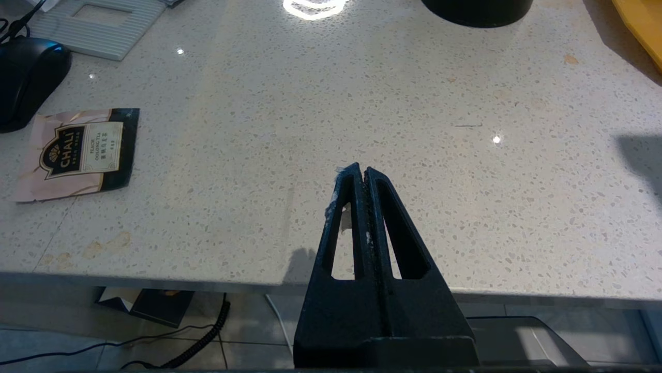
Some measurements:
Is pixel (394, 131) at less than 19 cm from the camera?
nope
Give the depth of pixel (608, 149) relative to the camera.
29.7 cm
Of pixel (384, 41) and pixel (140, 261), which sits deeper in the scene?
pixel (384, 41)
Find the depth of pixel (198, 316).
104.0 cm
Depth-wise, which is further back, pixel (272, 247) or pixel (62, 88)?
pixel (62, 88)
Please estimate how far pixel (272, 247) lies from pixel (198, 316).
93.8 cm
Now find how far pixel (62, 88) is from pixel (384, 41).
33.8 cm
